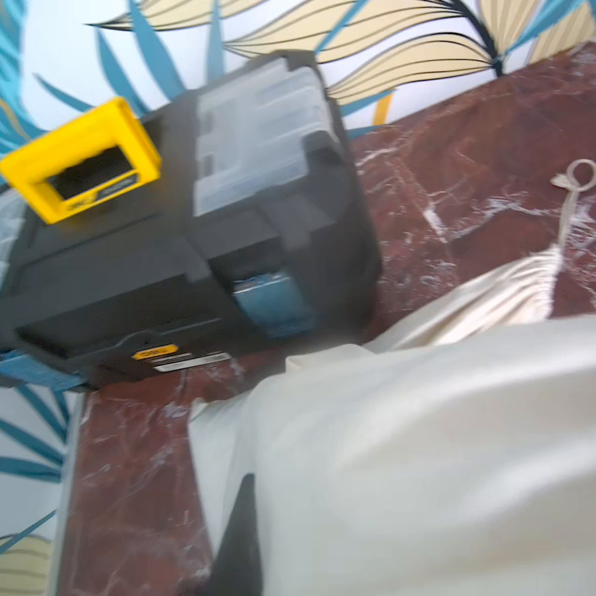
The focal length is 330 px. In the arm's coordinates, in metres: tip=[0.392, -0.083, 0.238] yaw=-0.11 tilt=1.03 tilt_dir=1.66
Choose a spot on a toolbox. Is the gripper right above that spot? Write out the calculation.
Toolbox: at (206, 263)
Where the gripper would land: (352, 498)
Offset right in the picture ≈ -0.060 m
Offset up in the picture ≈ 0.127 m
Picture right, in the arm's axes = (cos(yaw), sin(yaw)) = (cos(-0.11), sin(-0.11)) = (0.994, -0.110)
Picture up, in the arm's axes = (-sin(yaw), cos(yaw)) = (0.110, 0.994)
Move = offset right × picture right + offset up × picture up = -0.060 × (0.994, -0.110) + 0.127 × (0.110, 0.994) = (-0.046, 0.133) m
Goal = tip + move = (0.392, -0.083) + (-0.046, 0.133) = (0.346, 0.050) m
Length of the move = √((-0.046)² + 0.133²) = 0.141 m
Lined up (within 0.02 m)? 0.141 ≥ 0.02, so no
